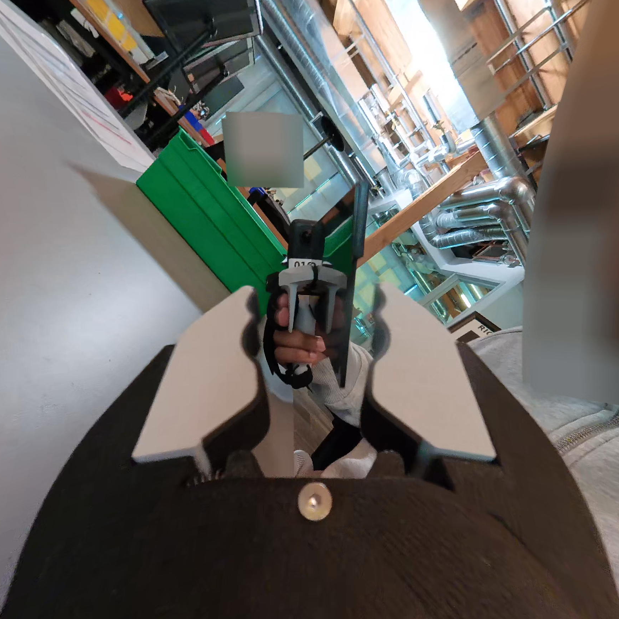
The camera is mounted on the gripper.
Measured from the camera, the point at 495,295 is 3.01 m away.
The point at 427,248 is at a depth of 4.46 m.
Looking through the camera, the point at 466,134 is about 2.77 m away.
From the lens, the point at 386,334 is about 0.09 m away.
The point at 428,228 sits 4.07 m from the camera.
